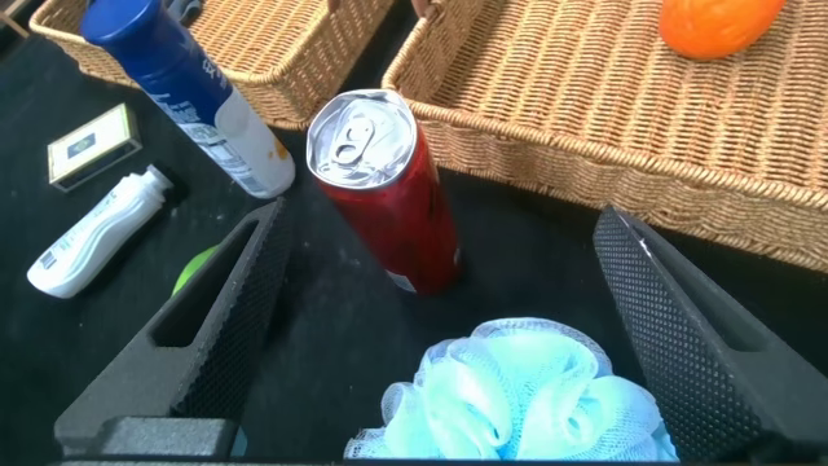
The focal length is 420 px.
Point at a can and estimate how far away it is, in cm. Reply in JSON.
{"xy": [382, 181], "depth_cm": 17.8}
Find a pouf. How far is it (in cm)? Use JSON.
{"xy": [519, 401], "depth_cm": 16.8}
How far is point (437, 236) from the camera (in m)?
0.235
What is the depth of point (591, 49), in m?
0.353
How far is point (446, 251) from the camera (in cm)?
25.6
